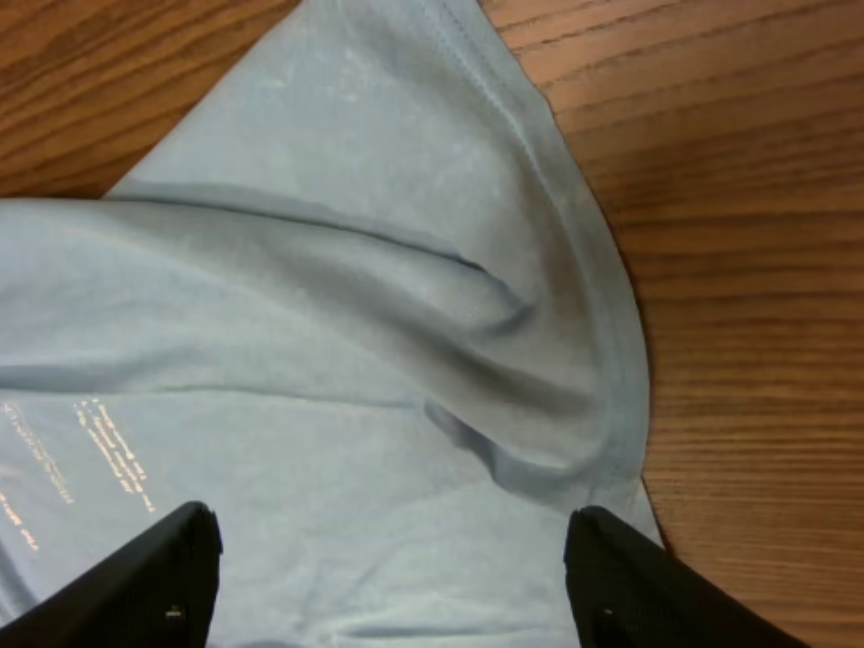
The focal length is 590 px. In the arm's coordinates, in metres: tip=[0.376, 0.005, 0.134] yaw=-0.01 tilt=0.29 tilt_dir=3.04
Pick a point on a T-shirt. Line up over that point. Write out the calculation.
T-shirt: at (306, 339)
Going straight down, the gripper lands at: (501, 275)
Error right in the image ≈ -0.083 m
Error up in the image ≈ -0.039 m
Image right, in the arm's axes = (cos(yaw), sin(yaw)) = (cos(-0.01), sin(-0.01)) = (1.000, -0.010)
Image up, in the arm's axes = (-sin(yaw), cos(yaw)) = (0.010, 1.000)
Move = error right × image right + error up × image up = -0.083 × (1.000, -0.010) + (-0.039) × (0.010, 1.000) = (-0.083, -0.038) m
New position = tip + move = (0.376, 0.005) + (-0.083, -0.038) = (0.293, -0.033) m
Length of the move = √((-0.083)² + (-0.038)²) = 0.091 m
Lined up already (within 0.02 m)? 0.091 ≥ 0.02, so no
